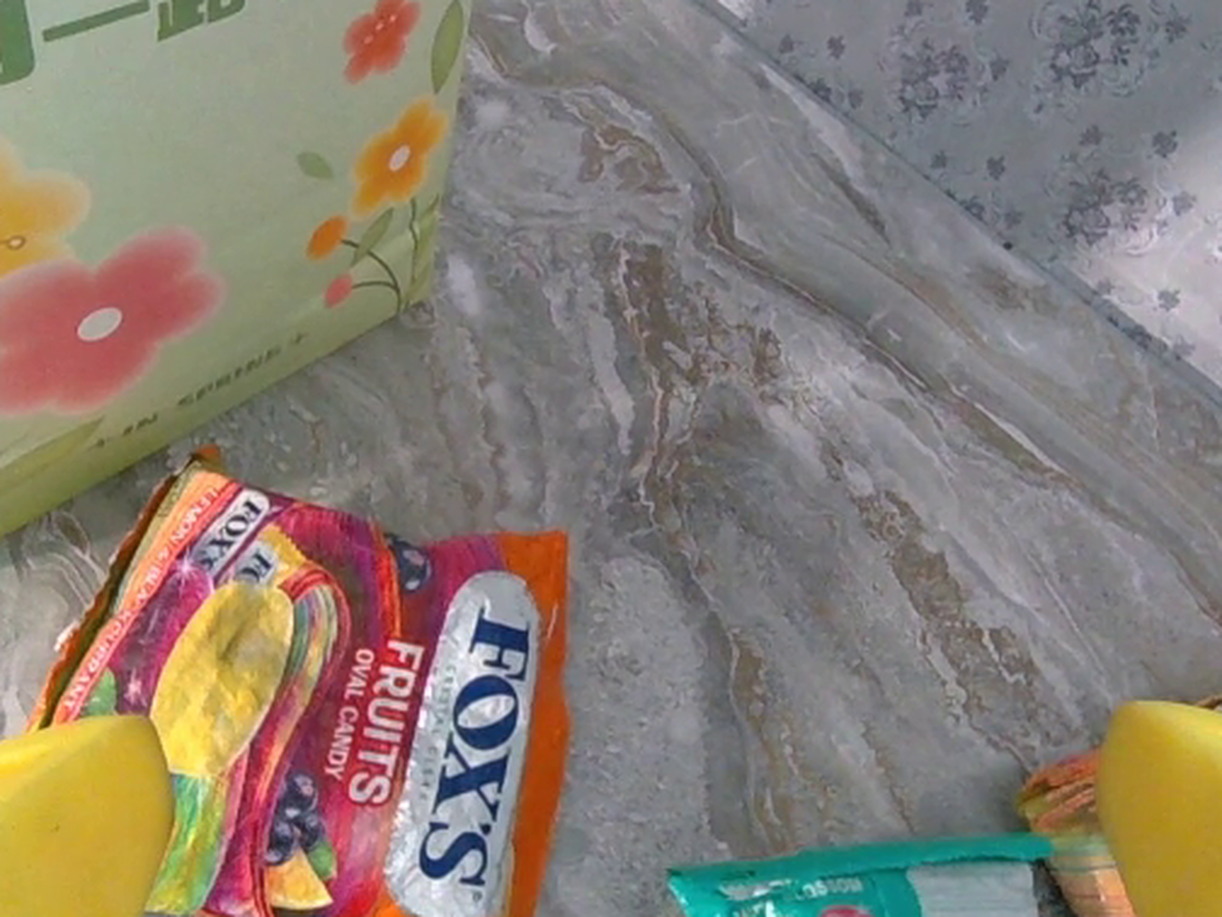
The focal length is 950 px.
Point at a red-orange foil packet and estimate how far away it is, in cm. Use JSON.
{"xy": [350, 687], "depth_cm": 26.6}
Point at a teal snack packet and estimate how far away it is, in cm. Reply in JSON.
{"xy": [917, 906], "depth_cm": 27.7}
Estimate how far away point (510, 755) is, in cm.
27.7
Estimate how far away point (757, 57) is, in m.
0.553
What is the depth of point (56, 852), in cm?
7.7
